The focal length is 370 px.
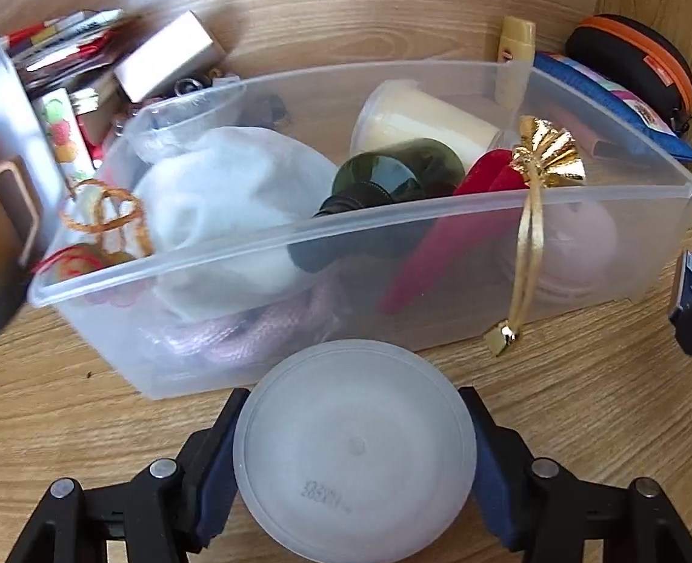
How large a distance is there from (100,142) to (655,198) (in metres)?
0.31

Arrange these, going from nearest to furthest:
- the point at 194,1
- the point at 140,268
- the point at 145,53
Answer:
the point at 140,268
the point at 145,53
the point at 194,1

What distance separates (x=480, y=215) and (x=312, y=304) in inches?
2.18

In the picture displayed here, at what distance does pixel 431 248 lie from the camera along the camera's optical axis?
0.10m

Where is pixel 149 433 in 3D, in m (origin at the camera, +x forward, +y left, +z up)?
(0.128, 0.081, -0.061)

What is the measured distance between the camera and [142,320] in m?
0.10

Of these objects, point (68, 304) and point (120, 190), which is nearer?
point (68, 304)

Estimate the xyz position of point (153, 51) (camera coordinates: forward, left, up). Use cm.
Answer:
(20.1, 13.6, 16.4)

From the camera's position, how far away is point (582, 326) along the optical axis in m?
0.15

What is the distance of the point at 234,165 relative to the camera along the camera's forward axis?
115mm

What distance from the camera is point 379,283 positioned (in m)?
0.11

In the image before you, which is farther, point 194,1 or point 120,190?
point 194,1

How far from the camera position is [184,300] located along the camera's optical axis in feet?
0.32

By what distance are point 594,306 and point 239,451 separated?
17.5 centimetres

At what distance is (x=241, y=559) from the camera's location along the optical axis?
0.314ft

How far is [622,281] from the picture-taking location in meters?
0.14

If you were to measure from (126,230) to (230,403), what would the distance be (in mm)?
73

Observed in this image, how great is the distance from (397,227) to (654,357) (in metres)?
0.15

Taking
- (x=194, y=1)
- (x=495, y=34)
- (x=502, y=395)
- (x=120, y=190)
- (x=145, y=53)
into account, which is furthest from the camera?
(x=495, y=34)

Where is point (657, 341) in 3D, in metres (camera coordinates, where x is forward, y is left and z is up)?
(0.141, -0.161, -0.028)

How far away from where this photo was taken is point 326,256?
97 mm

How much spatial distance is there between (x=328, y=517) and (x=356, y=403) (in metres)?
0.03

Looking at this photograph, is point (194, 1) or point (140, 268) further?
point (194, 1)
